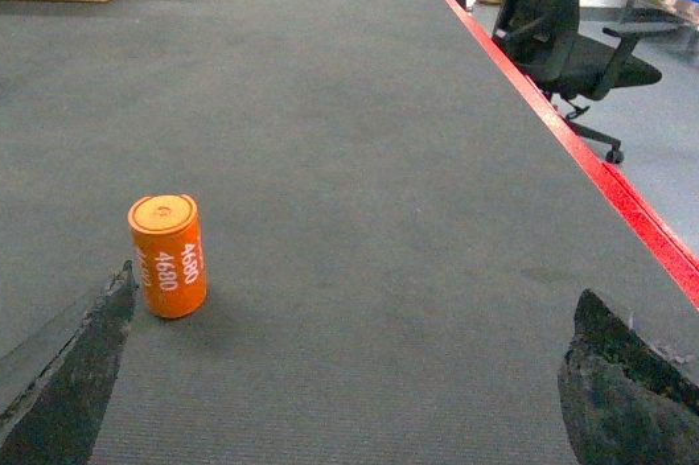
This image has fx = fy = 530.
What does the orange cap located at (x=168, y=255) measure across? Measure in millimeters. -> 42 millimeters
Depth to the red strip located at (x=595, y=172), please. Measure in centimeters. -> 58.0 centimeters
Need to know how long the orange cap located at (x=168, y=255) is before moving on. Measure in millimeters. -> 90 millimeters
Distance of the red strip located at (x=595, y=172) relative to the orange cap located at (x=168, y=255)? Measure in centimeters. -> 47.9 centimeters
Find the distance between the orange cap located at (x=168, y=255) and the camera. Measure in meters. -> 0.349 meters
